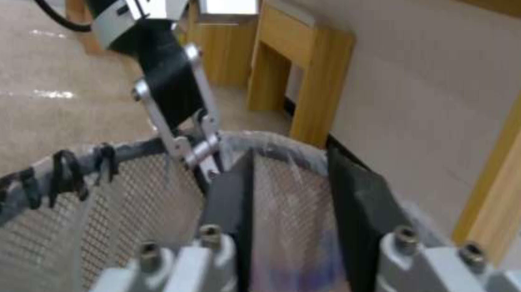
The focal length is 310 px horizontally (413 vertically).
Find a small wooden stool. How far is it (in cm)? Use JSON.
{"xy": [294, 35], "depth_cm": 115.8}
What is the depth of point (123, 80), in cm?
129.6
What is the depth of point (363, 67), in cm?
116.9
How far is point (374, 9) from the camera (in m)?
1.119
